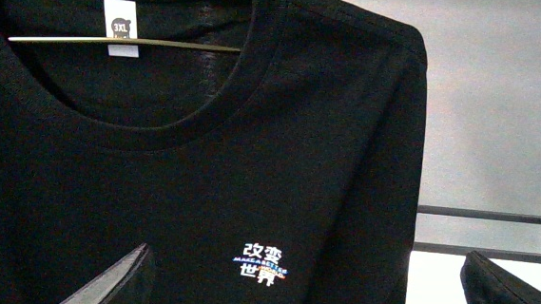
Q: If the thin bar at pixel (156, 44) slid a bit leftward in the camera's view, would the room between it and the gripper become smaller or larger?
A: larger
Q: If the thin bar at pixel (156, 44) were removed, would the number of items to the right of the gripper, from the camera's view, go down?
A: no
